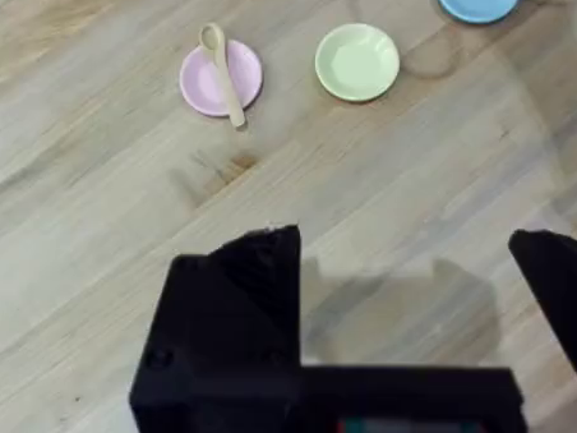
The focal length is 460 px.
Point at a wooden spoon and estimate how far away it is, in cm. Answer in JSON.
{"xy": [212, 36], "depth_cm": 46.4}
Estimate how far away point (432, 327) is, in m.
0.396
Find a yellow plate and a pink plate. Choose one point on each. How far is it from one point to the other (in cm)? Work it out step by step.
Yellow plate: pixel (358, 54), depth ≈ 44.8 cm
Pink plate: pixel (198, 75), depth ≈ 45.1 cm
Gap across the image ≈ 15.6 cm
Depth gap = 45.1 - 44.8 = 0.3 cm
Total distance = √(gap across the image² + depth gap²) = √(15.6² + 0.3²) = 15.6 cm
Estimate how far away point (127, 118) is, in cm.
45.0
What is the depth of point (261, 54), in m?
0.457
